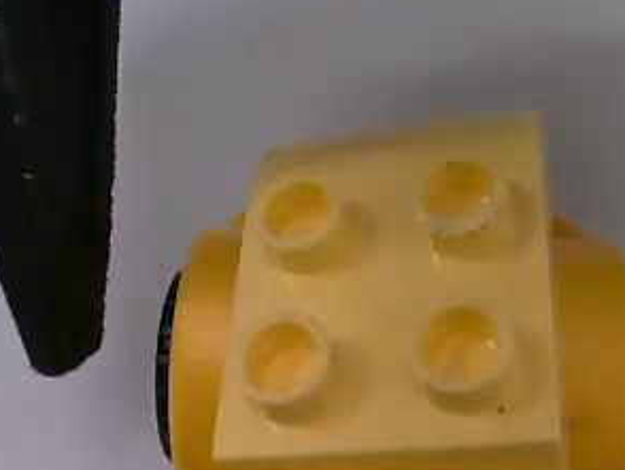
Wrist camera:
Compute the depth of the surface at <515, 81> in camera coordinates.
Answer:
163 mm
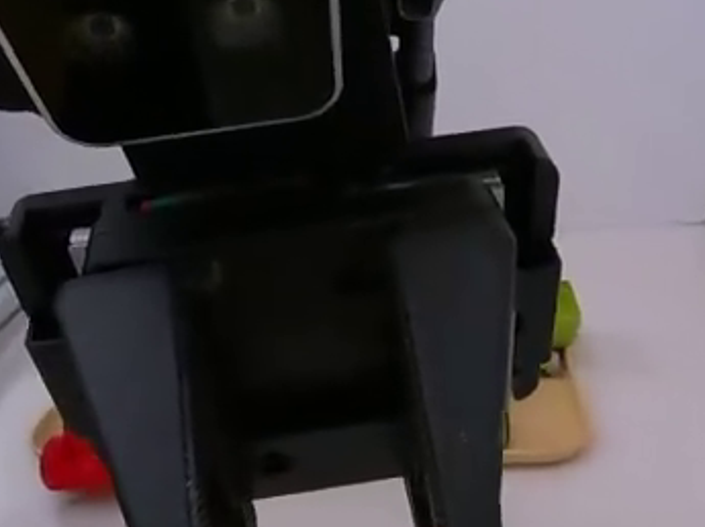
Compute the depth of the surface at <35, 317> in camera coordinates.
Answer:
144 mm
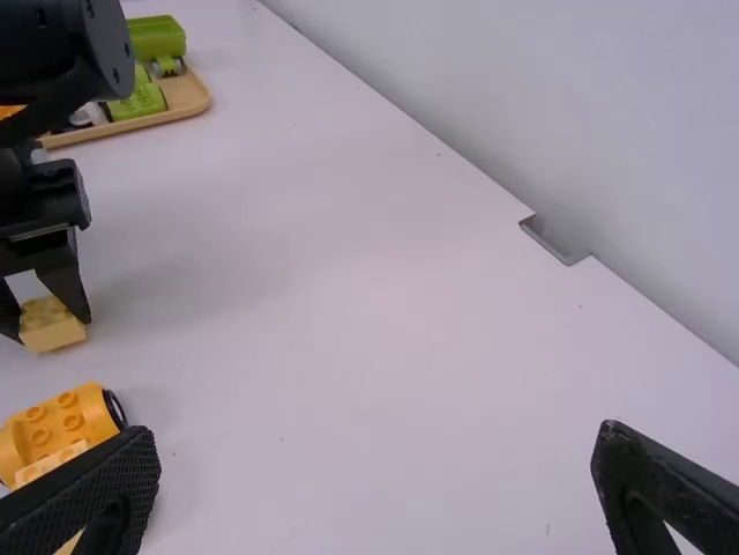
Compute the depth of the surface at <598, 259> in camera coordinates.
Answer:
422 mm
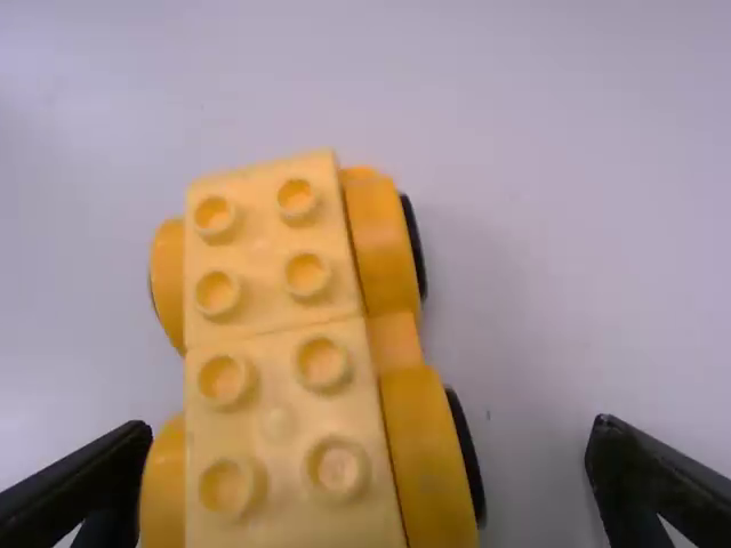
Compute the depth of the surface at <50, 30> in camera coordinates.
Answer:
184 mm
